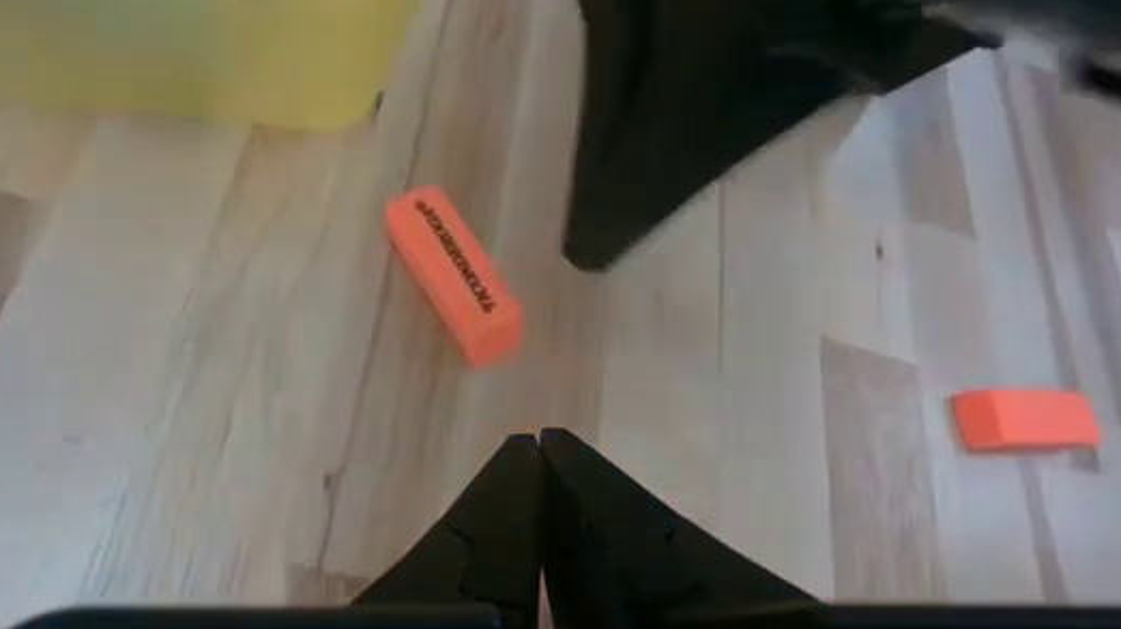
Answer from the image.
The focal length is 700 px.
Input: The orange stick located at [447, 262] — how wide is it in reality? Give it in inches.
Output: approx. 0.9 in
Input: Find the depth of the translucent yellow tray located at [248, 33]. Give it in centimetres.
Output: approx. 19.2 cm
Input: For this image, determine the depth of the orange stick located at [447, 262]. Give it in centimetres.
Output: approx. 22.0 cm
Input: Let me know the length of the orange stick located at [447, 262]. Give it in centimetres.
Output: approx. 6.1 cm
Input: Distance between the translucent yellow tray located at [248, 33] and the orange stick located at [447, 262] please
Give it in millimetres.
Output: approx. 86 mm
